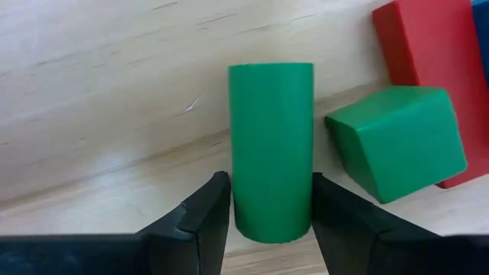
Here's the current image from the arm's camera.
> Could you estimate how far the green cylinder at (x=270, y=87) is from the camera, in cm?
8cm
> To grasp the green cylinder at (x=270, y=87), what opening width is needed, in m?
0.03m
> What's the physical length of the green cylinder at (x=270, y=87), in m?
0.06m
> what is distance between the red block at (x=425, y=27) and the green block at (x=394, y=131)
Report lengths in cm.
4cm
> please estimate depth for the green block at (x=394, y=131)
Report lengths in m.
0.08m
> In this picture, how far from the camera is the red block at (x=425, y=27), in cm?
8cm
